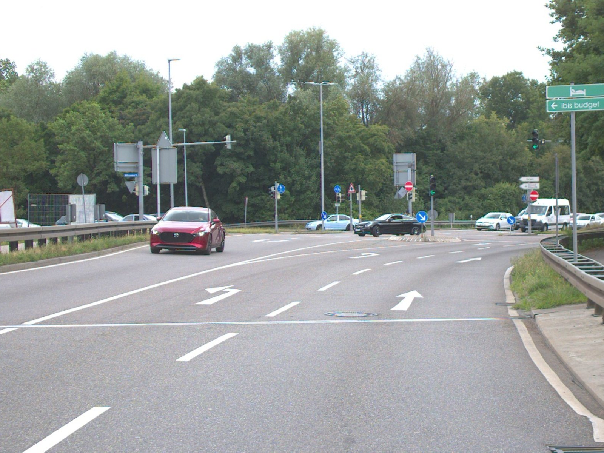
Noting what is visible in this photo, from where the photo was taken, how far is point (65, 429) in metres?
8.67

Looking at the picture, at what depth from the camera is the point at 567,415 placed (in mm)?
9734

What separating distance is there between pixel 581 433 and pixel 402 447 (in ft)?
4.69

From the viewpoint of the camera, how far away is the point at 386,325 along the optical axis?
17079mm

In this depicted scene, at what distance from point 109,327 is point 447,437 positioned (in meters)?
7.77

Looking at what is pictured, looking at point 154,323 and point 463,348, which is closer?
point 463,348

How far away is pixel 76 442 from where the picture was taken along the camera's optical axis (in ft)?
26.7

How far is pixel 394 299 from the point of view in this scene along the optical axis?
21986 millimetres

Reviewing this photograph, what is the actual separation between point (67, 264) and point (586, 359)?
18902 mm

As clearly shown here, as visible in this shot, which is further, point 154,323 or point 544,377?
point 154,323

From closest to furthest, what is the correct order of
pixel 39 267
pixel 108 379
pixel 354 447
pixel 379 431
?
pixel 354 447 → pixel 379 431 → pixel 108 379 → pixel 39 267

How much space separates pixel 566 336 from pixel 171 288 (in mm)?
9765

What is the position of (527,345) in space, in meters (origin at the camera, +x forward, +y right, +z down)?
(14.95, 2.61, 1.37)

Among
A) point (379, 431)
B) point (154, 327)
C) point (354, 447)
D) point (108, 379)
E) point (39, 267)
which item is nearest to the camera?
point (354, 447)

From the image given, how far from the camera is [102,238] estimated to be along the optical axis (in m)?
39.4

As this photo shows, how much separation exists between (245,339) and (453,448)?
6523mm

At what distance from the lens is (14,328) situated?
51.0 ft

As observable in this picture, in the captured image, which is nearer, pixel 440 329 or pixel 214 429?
pixel 214 429

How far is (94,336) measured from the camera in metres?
14.8

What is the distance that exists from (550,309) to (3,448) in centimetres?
1260

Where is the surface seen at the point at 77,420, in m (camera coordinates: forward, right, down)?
(8.98, -1.55, 1.33)

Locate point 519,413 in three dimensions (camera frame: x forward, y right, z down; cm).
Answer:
(1003, 169, 144)

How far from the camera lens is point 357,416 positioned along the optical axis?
945cm
